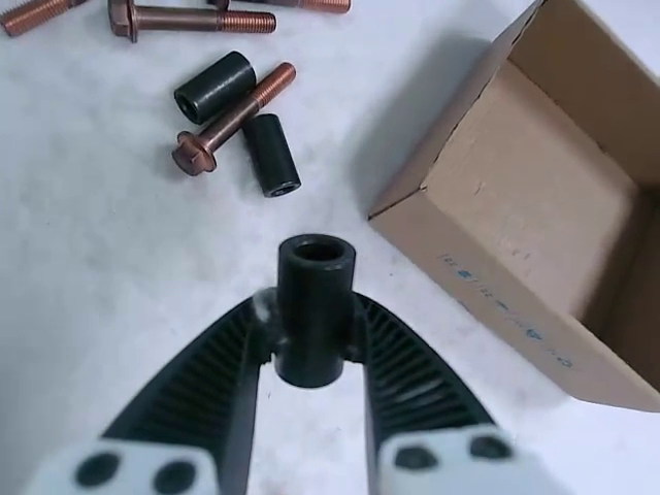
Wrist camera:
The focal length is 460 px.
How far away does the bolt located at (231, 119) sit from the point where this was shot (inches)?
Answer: 8.0
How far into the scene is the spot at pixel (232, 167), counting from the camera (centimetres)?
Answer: 21.0
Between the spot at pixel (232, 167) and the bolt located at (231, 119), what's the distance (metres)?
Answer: 0.021
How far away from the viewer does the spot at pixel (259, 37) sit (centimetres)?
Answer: 23.1
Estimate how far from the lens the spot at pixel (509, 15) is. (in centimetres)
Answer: 28.8
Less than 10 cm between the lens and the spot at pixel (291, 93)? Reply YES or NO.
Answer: NO.
